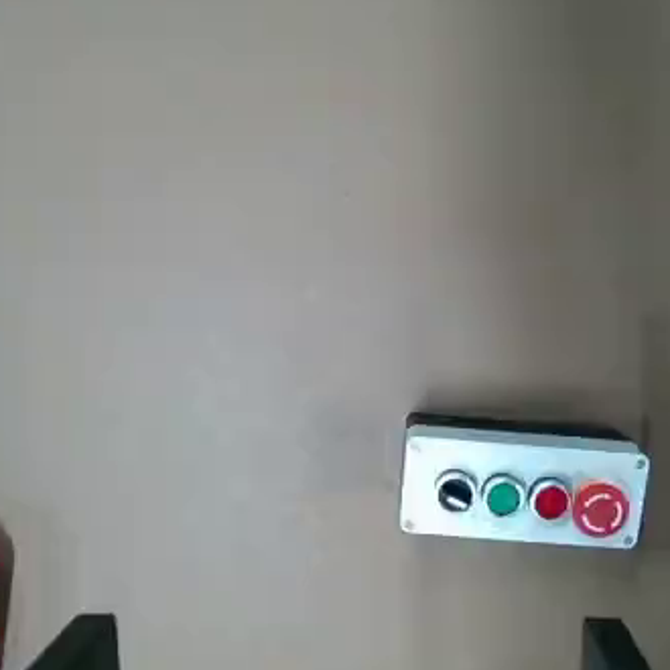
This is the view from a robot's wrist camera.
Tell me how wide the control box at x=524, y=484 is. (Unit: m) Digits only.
0.079
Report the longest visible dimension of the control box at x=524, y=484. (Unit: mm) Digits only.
174
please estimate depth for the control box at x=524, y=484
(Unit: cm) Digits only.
54.9
